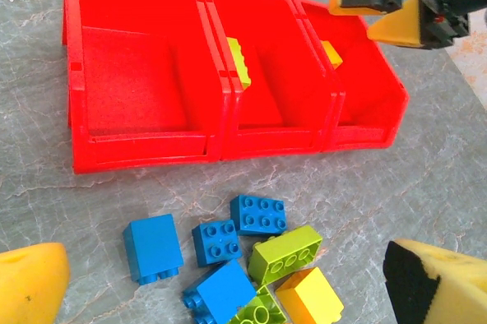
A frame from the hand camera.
1. Is the long lime green lego at (x=277, y=256) at a distance of less than 80 millimeters from the tips of the gripper fingers? (yes/no)
no
2. Estimate how far from the lens the big blue brick at (x=150, y=238) is. I need it in millimeters.
231 millimeters
3. For this frame, decide whether the end effector is aligned with the big blue brick at (x=150, y=238) to within 50 millimeters. (yes/no)
no
